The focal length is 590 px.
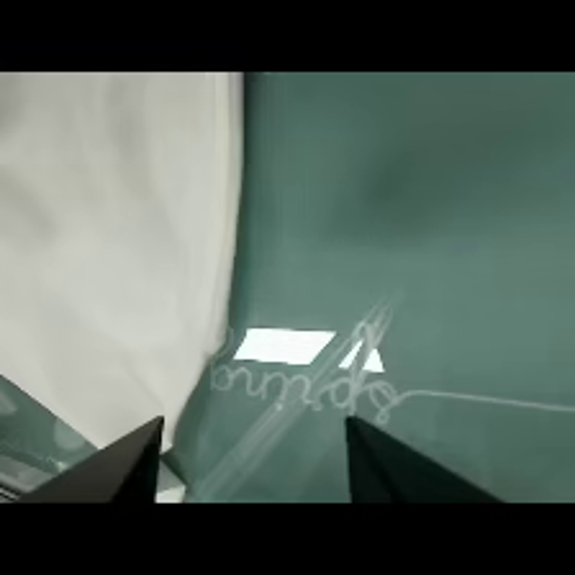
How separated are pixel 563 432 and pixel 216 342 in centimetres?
14.0

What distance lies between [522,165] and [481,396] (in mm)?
79

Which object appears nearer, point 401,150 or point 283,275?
point 401,150

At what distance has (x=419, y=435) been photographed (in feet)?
0.725

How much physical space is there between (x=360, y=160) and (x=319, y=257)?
4.0 centimetres

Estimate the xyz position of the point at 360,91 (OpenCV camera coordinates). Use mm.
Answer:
(32, -65, 168)

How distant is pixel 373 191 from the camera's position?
18.1 cm

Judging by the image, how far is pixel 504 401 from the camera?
193 millimetres

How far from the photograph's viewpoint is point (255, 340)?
0.817 ft

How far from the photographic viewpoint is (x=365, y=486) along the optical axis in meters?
0.174

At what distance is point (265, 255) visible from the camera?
0.723ft

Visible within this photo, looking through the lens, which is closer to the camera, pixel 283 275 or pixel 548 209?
pixel 548 209

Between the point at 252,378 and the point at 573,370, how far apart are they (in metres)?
0.130

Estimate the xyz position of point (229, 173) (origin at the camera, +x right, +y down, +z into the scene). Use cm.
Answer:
(-0.7, -5.2, 21.0)

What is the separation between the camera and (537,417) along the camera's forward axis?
0.620 ft

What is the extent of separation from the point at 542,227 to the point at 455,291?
33 mm

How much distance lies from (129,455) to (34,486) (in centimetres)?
41.8

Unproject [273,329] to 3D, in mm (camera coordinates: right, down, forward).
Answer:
(10, 4, 239)

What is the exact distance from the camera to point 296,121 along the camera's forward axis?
0.185m

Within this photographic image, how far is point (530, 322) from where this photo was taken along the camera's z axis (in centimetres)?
17.4
